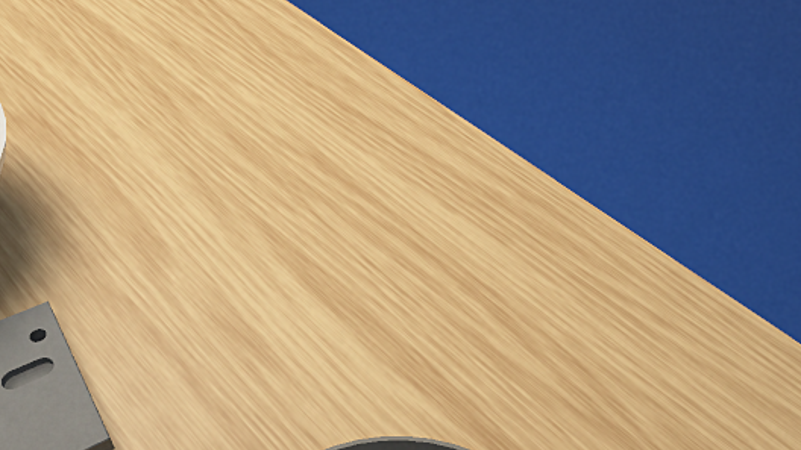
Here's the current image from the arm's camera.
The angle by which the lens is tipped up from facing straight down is 43°.
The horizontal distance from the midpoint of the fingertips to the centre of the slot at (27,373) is 20 cm.
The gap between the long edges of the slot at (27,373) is 1 cm.
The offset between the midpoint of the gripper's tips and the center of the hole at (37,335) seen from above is 22 cm.
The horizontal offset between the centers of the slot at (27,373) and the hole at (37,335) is 2 cm.
